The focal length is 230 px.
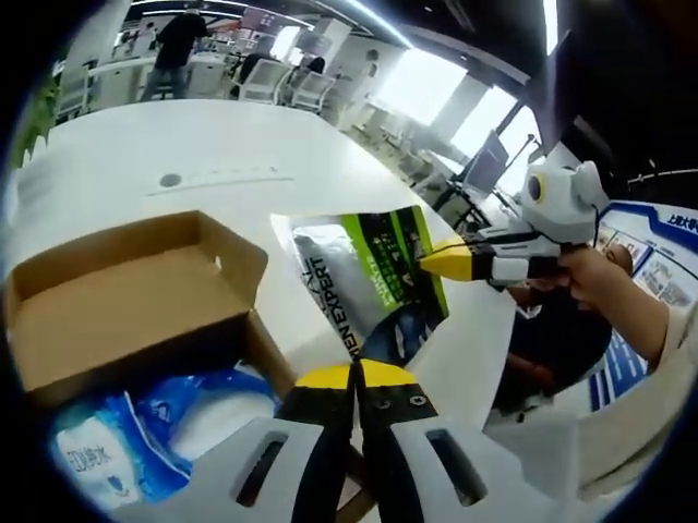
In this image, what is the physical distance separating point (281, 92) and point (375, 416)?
3071 millimetres

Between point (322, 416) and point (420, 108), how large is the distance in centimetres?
533.1

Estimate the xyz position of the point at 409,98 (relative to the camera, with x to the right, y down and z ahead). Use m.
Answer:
(1.141, -3.523, 4.048)

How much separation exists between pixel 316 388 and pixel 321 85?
3.31 metres

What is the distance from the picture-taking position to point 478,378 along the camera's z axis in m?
0.31

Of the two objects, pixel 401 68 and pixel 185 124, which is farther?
pixel 401 68

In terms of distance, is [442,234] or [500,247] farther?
[442,234]

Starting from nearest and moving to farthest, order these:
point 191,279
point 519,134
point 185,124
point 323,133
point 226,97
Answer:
point 191,279 → point 185,124 → point 323,133 → point 226,97 → point 519,134

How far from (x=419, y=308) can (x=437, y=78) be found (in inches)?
215.50

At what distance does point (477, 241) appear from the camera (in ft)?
0.64

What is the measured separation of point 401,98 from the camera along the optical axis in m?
4.12

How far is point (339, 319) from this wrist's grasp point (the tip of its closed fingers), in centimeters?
2.1

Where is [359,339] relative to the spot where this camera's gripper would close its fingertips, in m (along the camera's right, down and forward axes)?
(0.004, 0.001, 0.019)

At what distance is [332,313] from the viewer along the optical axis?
0.14 meters

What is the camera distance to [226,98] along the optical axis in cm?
172.3

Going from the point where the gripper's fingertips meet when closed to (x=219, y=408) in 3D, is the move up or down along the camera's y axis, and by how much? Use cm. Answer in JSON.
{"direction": "down", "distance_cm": 5.5}

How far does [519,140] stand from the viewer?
3145 millimetres

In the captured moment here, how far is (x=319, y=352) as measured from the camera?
23.2 cm

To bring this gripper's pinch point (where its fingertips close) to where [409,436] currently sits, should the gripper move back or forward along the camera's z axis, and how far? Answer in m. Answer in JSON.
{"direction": "back", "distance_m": 0.076}

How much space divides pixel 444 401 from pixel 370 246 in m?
0.24

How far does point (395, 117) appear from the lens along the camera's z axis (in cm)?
401.9

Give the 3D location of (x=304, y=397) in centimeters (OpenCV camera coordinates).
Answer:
(-1.9, 5.0, 7.2)

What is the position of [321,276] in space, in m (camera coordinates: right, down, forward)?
(-0.022, 0.010, 0.137)

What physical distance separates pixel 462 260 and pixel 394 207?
0.42 meters

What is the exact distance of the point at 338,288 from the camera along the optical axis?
14.2cm

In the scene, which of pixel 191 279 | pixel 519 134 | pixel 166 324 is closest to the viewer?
pixel 166 324
